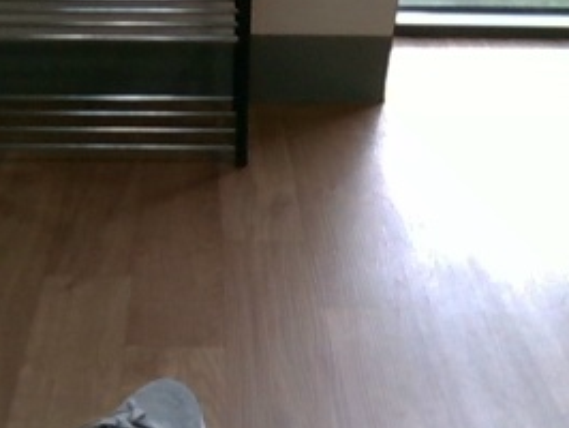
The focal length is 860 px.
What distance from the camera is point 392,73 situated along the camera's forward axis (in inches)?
62.99

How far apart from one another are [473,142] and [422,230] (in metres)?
0.299

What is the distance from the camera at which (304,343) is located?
903mm

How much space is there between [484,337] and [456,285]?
96 millimetres

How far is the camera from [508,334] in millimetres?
942

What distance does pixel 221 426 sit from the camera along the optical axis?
0.785m

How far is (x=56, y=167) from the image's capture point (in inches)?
47.61

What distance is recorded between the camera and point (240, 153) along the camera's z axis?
1253 mm

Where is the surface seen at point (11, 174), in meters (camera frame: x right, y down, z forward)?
(-0.386, -0.056, 1.179)

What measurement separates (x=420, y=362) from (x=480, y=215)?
338mm

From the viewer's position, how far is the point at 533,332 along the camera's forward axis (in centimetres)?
94.9

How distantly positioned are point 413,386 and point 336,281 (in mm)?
189

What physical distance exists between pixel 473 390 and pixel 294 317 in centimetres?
20.3

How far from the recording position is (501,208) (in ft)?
3.886

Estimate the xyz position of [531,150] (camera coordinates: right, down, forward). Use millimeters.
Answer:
(375, -95, 1355)

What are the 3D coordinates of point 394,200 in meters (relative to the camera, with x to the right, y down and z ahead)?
(0.148, -0.018, 1.188)

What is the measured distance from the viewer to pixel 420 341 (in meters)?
0.922

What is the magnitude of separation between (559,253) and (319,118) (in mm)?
474
